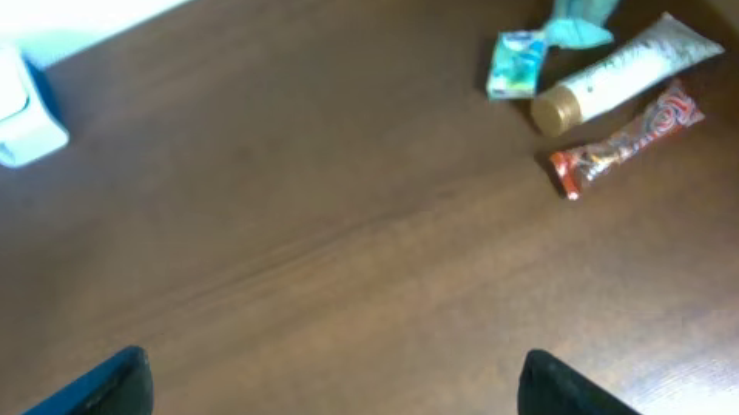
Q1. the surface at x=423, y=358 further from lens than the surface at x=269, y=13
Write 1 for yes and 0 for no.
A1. 0

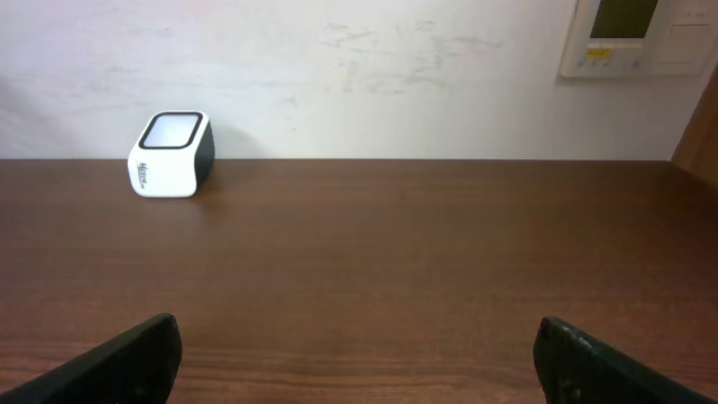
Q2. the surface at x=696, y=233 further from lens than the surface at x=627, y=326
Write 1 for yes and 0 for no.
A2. 1

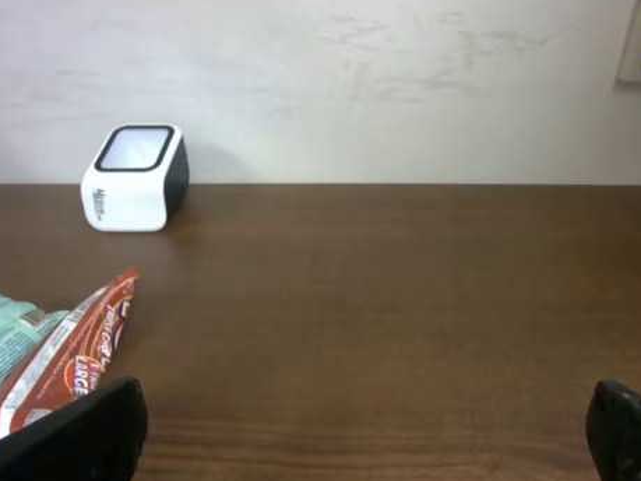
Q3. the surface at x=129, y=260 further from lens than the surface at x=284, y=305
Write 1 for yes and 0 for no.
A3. 1

